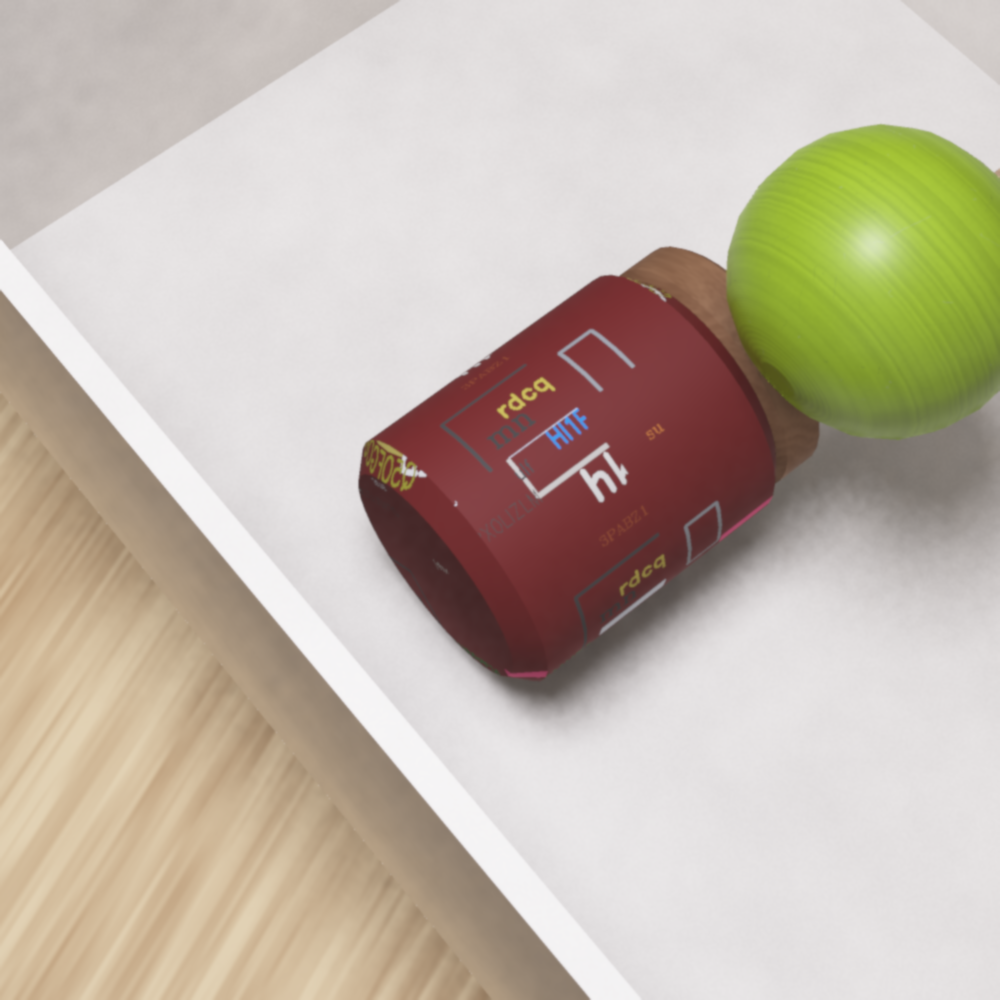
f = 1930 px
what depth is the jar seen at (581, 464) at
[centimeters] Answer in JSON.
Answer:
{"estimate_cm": 45.3}
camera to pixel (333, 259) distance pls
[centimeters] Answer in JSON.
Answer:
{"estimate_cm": 56.4}
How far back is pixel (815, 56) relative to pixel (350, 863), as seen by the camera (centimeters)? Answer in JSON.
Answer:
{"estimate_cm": 10.6}
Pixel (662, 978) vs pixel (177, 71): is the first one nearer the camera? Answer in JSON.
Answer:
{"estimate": true}
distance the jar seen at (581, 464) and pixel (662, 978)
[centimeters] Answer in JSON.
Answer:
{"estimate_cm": 12.8}
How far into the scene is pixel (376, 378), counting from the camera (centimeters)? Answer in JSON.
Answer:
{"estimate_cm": 54.6}
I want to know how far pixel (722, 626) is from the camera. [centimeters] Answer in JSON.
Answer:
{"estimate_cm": 51.2}
